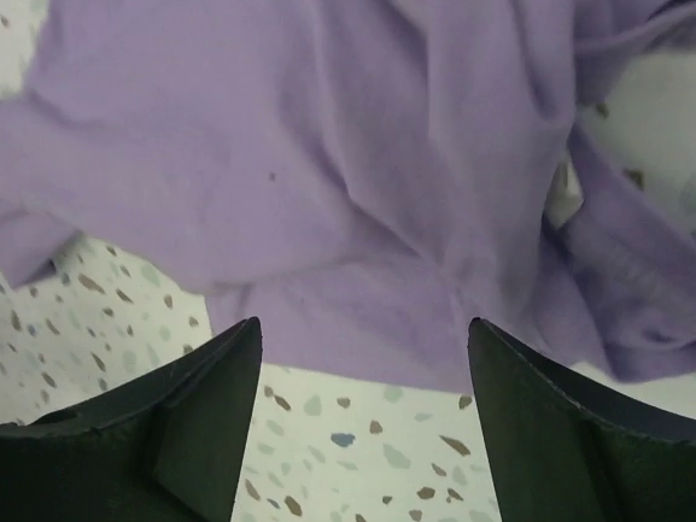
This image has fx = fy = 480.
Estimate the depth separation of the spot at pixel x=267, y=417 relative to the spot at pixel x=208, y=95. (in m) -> ~0.082m
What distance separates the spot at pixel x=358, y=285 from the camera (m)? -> ~0.255m
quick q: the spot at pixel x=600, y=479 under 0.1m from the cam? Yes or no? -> yes
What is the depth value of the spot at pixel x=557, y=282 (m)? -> ~0.180m
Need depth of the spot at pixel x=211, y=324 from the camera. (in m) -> ~0.328m
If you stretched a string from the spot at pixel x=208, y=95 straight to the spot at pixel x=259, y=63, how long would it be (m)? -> ~0.035m
